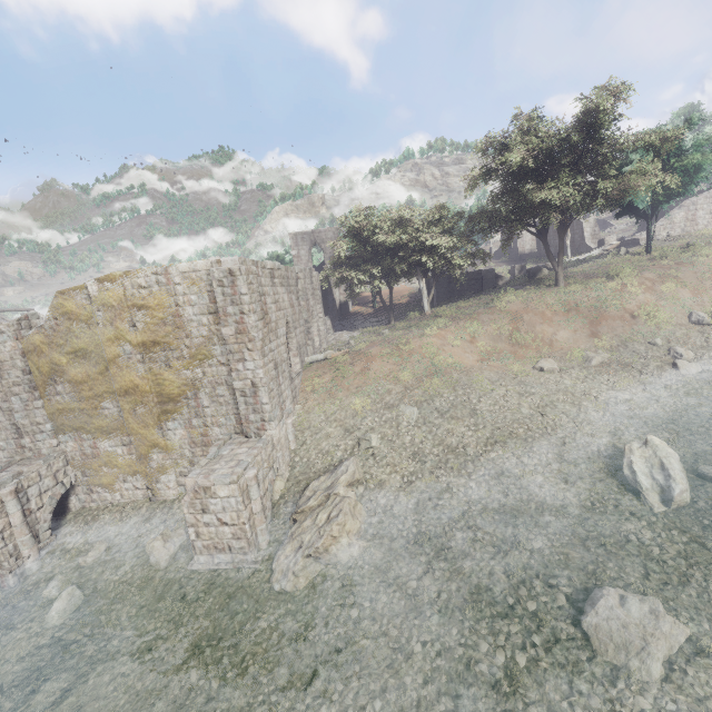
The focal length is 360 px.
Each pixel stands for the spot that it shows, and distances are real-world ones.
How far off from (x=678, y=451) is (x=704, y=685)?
850cm

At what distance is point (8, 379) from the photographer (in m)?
14.6

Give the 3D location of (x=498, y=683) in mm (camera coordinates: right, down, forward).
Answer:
(2988, 6848, 7441)

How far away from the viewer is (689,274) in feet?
78.5

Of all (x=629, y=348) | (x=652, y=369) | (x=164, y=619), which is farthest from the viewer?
(x=629, y=348)

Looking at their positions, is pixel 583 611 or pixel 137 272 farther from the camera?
pixel 137 272

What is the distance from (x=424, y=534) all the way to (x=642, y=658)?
5.36 metres

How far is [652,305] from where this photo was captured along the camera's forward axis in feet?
71.7

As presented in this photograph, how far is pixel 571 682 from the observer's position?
7.23 metres

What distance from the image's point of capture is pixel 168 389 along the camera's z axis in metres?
14.5

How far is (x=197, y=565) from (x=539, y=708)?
395 inches

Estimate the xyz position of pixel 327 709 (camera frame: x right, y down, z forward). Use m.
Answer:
(-0.61, 7.60, 7.66)

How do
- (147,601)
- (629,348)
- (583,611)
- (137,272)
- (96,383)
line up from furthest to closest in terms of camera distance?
1. (629,348)
2. (96,383)
3. (137,272)
4. (147,601)
5. (583,611)

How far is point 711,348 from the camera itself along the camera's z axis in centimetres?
1914

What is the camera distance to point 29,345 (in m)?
14.3

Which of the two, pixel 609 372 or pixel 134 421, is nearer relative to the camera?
pixel 134 421

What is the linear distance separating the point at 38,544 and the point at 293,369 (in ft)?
41.0

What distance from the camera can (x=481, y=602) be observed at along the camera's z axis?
906cm

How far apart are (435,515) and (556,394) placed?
9679 millimetres

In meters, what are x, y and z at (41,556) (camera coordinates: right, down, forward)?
(-12.17, 7.77, 13.78)

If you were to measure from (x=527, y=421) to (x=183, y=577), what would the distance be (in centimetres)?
1450

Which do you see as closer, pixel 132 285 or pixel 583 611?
pixel 583 611

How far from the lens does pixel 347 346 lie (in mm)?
25391
